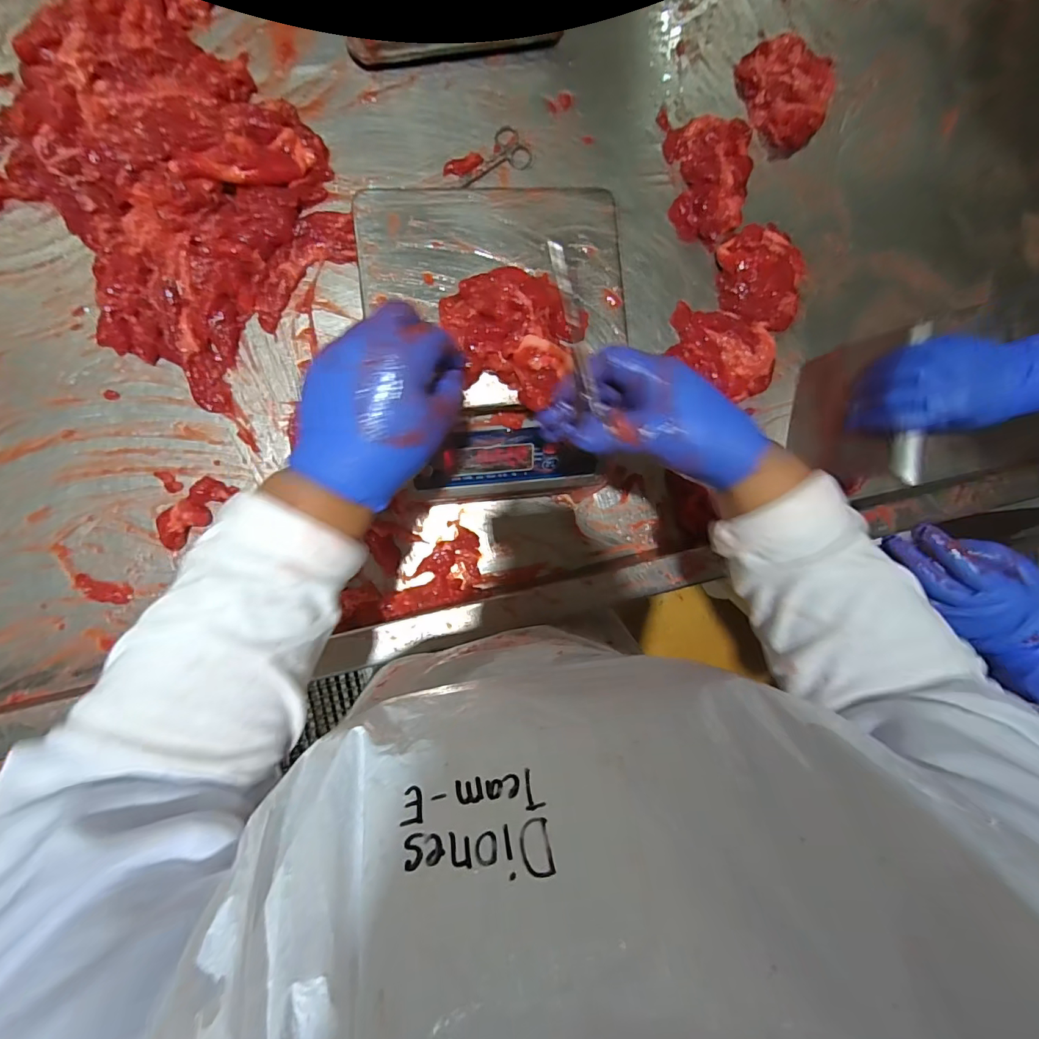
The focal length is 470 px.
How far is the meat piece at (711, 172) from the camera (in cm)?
55.6
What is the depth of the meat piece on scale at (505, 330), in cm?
38.9
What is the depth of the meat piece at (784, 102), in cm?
57.9
